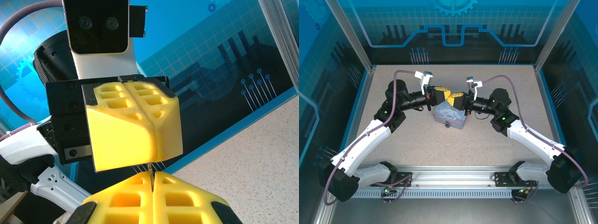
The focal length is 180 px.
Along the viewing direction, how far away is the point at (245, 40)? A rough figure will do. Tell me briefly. Approximately 67 cm.
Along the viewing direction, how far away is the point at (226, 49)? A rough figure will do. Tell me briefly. Approximately 68 cm.
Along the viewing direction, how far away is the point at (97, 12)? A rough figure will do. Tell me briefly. Approximately 12 cm.
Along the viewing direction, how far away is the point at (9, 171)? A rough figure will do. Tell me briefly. Approximately 37 cm.
